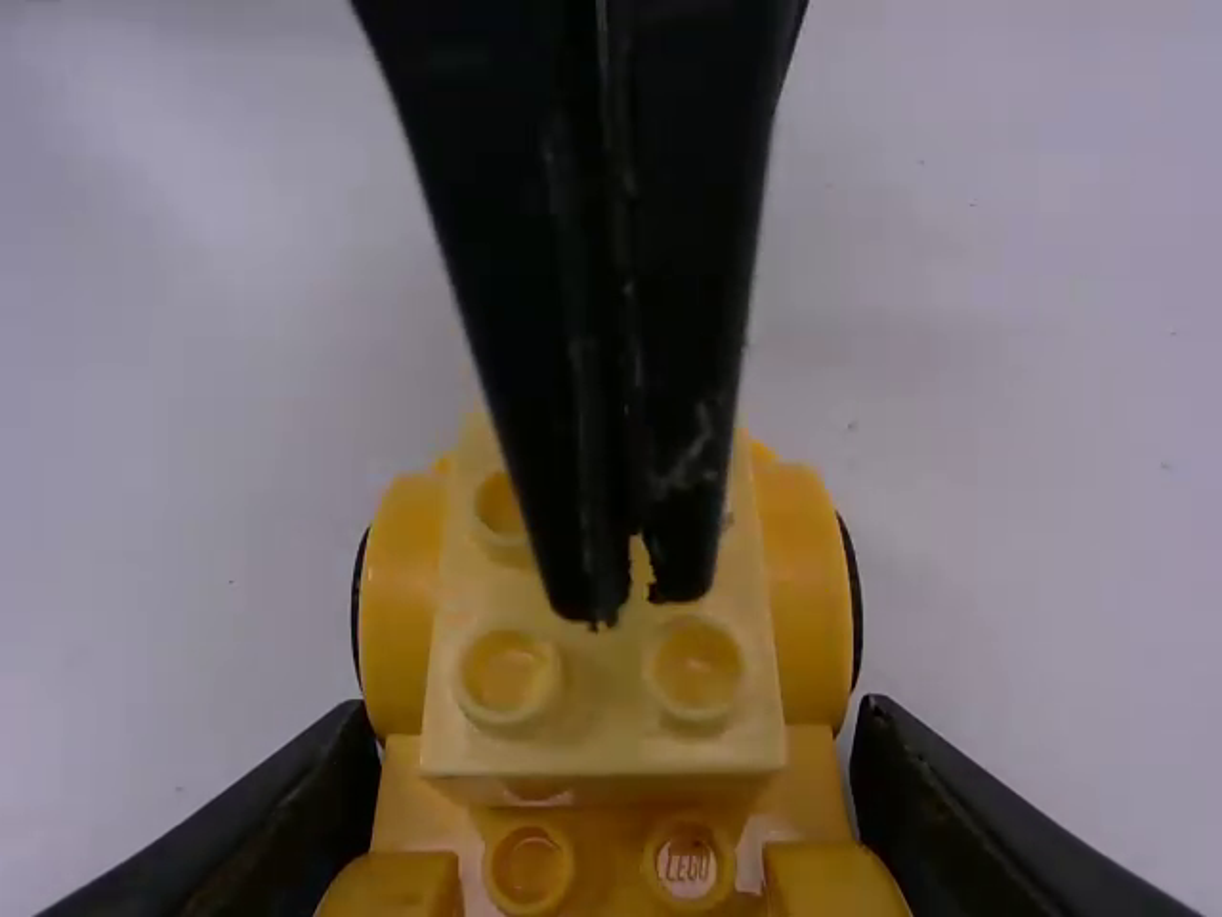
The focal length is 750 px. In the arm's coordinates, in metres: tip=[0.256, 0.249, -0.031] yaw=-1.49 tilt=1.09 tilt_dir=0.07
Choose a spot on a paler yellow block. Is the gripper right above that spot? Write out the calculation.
Paler yellow block: at (596, 713)
Where the gripper would land: (618, 742)
Error right in the image ≈ -0.001 m
Error up in the image ≈ -0.006 m (measured parallel to the ground, though from here the point appears above the landing spot)
Image right, in the arm's axes = (cos(yaw), sin(yaw)) = (cos(-1.49), sin(-1.49)) = (0.081, -0.997)
Image up, in the arm's axes = (-sin(yaw), cos(yaw)) = (0.997, 0.081)
Move = error right × image right + error up × image up = -0.001 × (0.081, -0.997) + (-0.006) × (0.997, 0.081) = (-0.006, 0.001) m
New position = tip + move = (0.256, 0.249) + (-0.006, 0.001) = (0.250, 0.250) m
Length of the move = √((-0.006)² + 0.001²) = 0.006 m
Lined up (within 0.02 m)? 0.006 < 0.02, so yes
